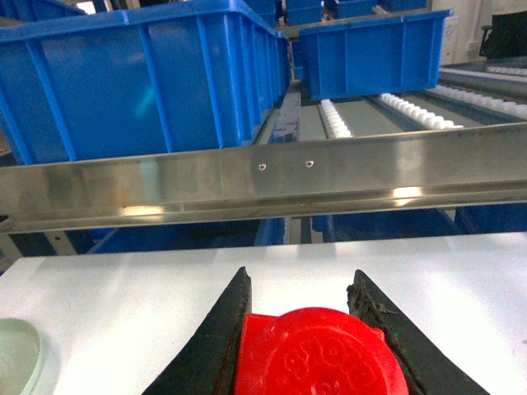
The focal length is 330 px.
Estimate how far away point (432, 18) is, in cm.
72.5
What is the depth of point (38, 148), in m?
0.41
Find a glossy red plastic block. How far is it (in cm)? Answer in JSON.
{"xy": [319, 355], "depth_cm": 6.4}
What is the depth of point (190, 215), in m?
0.44
